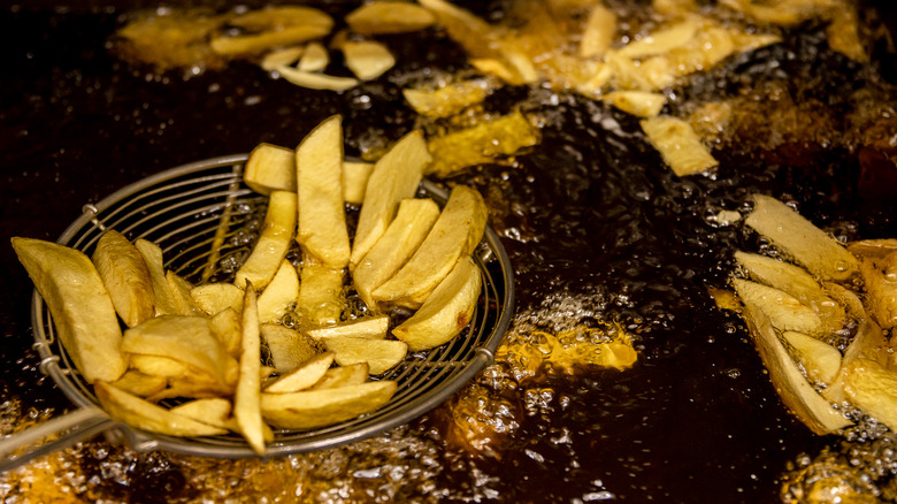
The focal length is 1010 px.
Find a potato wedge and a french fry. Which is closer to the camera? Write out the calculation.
Potato wedge: pixel (250, 376), depth ≈ 40.6 cm
French fry: pixel (322, 195), depth ≈ 50.1 cm
Comparison: 40.6 < 50.1
Closer: potato wedge
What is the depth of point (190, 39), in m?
0.679
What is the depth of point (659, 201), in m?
0.562
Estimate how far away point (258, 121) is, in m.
0.618
